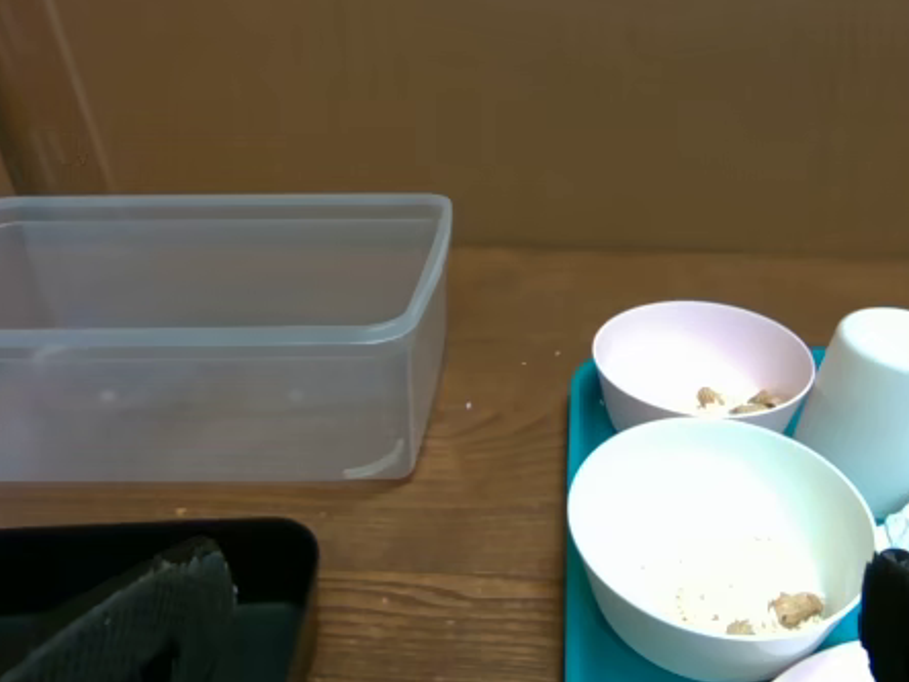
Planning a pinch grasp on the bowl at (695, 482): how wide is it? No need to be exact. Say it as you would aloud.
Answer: Eleven centimetres.
